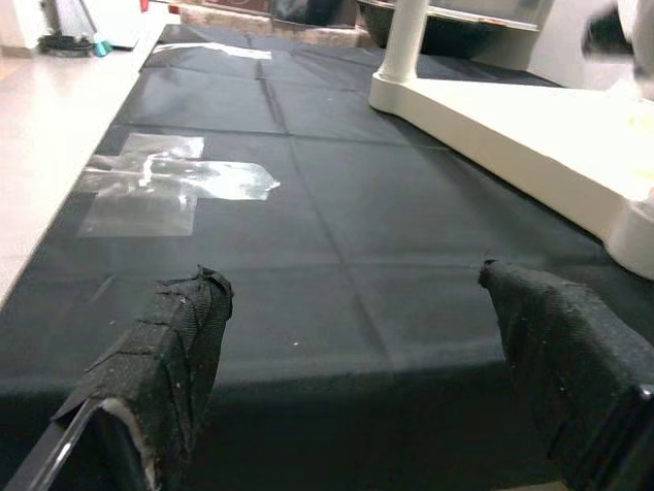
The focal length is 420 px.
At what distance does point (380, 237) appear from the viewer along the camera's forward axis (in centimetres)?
26.4

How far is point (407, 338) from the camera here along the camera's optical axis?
0.633 feet

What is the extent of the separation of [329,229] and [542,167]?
0.192 m

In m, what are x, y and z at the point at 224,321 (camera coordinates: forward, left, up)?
(0.097, 0.024, -0.018)

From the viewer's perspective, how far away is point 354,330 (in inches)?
7.56

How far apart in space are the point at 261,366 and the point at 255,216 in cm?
11.8

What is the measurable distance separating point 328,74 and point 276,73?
0.288 feet

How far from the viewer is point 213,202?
268 millimetres

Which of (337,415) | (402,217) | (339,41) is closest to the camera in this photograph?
(337,415)

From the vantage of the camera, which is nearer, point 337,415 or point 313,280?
point 337,415

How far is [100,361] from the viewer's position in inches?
2.57

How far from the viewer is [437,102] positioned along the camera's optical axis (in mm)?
442

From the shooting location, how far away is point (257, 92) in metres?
0.496

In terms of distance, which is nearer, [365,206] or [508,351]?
[508,351]

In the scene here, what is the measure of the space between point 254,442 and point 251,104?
1.225ft

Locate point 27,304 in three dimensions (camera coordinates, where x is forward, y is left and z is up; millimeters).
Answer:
(173, 123, -24)

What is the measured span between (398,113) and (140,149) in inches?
11.88

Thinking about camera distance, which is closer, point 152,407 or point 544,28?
point 152,407

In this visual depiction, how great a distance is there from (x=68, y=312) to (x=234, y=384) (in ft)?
0.252

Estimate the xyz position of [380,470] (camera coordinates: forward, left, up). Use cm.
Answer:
(19.1, -2.4, -10.3)

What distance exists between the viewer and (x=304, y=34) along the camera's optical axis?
1187 millimetres

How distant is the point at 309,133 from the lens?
40.4cm

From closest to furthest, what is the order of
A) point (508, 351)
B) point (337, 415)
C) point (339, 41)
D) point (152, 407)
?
1. point (152, 407)
2. point (508, 351)
3. point (337, 415)
4. point (339, 41)
